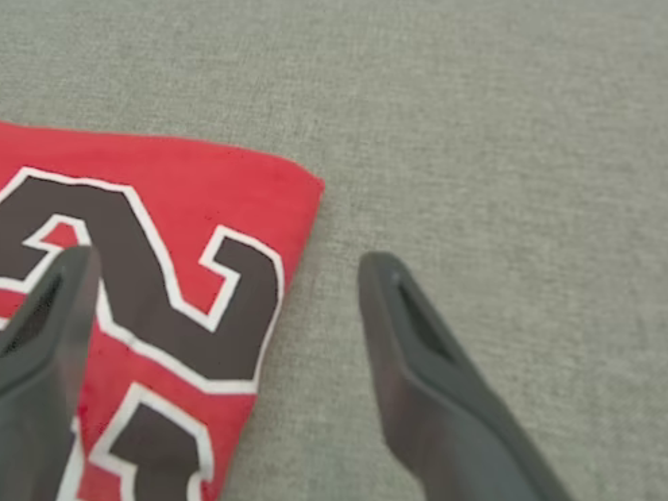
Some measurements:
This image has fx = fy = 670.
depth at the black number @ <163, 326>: 0.13 metres
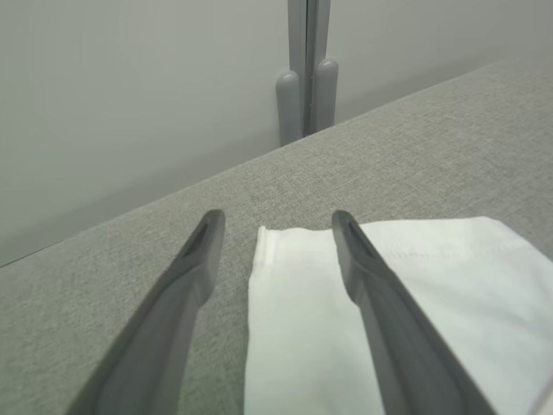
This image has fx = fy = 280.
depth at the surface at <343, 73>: 0.44 metres
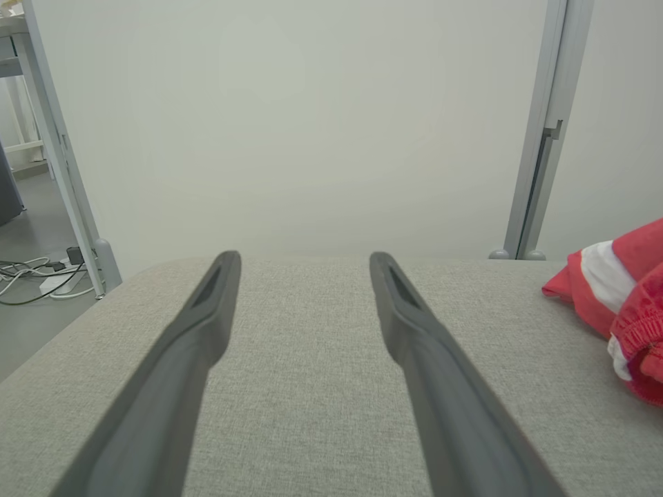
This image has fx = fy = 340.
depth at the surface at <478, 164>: 0.66 metres
